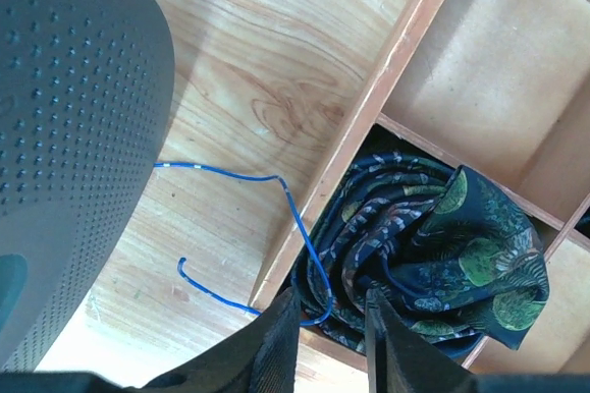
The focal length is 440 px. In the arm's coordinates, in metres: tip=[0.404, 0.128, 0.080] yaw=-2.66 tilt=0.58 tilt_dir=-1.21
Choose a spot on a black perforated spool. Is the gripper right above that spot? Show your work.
Black perforated spool: pixel (48, 71)
Where the gripper would land: (333, 285)
Error right in the image: about -0.059 m
Error up in the image: about 0.069 m
Image right, in the arm's axes = (cos(yaw), sin(yaw)) = (cos(-2.66), sin(-2.66)) = (-0.886, -0.463)
Image up, in the arm's axes = (-sin(yaw), cos(yaw)) = (0.463, -0.886)
Move = error right * image right + error up * image up = -0.059 * (-0.886, -0.463) + 0.069 * (0.463, -0.886) = (0.084, -0.034) m
Goal = tip + move = (0.404, 0.128) + (0.084, -0.034) = (0.488, 0.094) m
Length of the move = sqrt(0.084^2 + (-0.034)^2) = 0.091 m
Lined up (within 0.02 m)? 0.091 >= 0.02, so no
